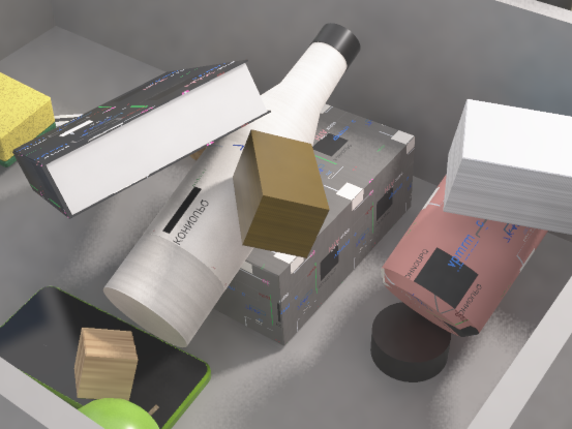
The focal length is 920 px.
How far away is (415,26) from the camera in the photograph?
0.636 meters

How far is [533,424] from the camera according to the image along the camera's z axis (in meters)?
0.410

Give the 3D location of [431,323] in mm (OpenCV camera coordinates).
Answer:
(92, 69, 588)

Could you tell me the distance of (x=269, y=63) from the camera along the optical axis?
74.4 centimetres

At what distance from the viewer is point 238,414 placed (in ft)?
1.850

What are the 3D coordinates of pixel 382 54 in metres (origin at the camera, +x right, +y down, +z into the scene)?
(0.069, -0.115, 0.668)

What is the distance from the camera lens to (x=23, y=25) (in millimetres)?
858

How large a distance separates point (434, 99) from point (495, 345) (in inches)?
7.10

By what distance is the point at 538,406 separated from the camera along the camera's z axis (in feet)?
1.316

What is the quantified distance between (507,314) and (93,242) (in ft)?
0.973

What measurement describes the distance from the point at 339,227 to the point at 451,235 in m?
0.088

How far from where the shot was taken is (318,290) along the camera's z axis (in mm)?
609

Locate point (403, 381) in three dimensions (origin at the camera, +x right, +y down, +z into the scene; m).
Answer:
(0.073, 0.105, 0.580)

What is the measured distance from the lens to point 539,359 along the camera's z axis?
384 millimetres

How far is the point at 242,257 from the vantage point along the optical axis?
21.81 inches
